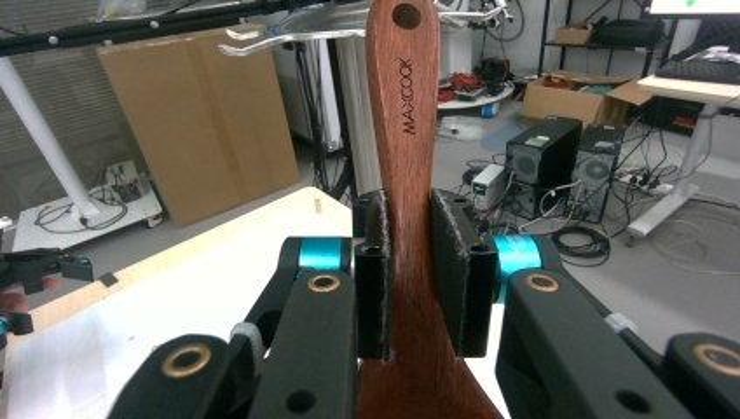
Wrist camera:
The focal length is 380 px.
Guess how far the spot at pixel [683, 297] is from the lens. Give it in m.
Around 1.279 m.
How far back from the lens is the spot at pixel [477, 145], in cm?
251.6 cm from the camera.
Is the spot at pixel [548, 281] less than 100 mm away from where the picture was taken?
yep
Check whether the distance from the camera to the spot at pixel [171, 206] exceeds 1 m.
yep
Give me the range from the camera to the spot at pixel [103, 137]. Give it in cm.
It's about 237.3 cm away.
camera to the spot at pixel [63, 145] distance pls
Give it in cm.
Roughly 227.2 cm from the viewpoint.
